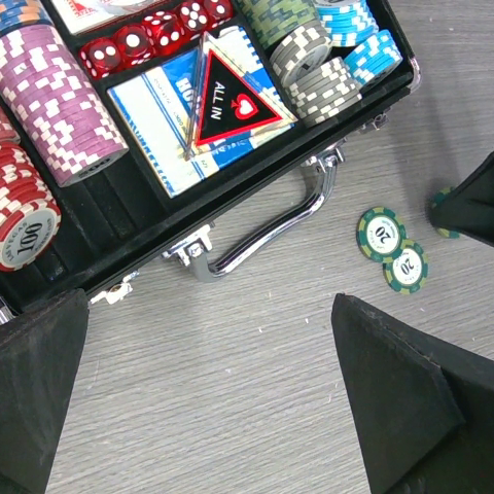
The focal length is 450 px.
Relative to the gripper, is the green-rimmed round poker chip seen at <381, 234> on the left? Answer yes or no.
no
